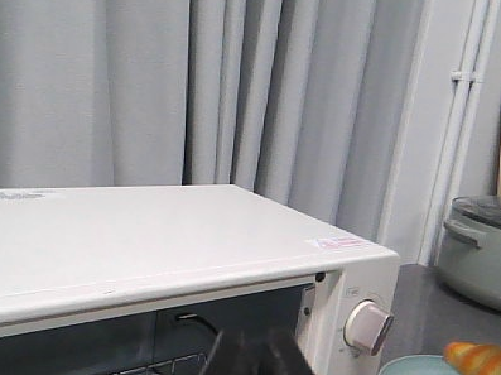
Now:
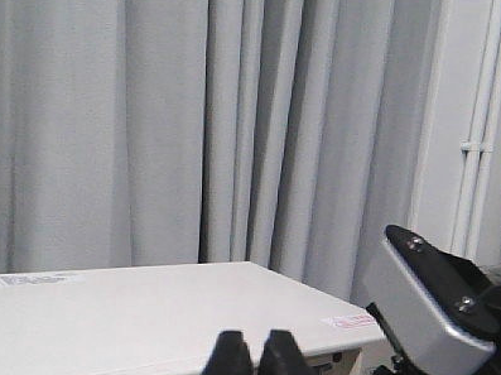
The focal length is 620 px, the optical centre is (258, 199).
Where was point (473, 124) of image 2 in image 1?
[465, 52]
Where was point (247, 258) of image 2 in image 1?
[232, 184]
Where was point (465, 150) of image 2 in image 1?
[455, 79]
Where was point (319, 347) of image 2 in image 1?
[303, 267]
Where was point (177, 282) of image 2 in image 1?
[159, 202]
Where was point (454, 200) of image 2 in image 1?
[442, 130]
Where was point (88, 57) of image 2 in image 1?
out of view
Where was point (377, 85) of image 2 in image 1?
[370, 7]
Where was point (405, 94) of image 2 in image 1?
[398, 18]
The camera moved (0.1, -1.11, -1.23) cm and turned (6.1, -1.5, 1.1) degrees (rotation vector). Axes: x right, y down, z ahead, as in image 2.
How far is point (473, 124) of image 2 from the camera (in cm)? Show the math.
In image 1: (465, 52)
Lens distortion: small
Without the rotation = (465, 52) rotated by (-6.1, 1.5, -1.1) degrees = (477, 115)
Shift in y = 115 - 124 = -9 px, too small to triangulate
Depth by eye ≈ 102.4 cm
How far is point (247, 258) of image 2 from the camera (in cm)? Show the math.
In image 1: (232, 184)
Lens distortion: small
Without the rotation = (232, 184) rotated by (-6.1, 1.5, -1.1) degrees = (249, 250)
Shift in y = 250 - 258 = -8 px, too small to triangulate
Depth by eye ≈ 82.9 cm
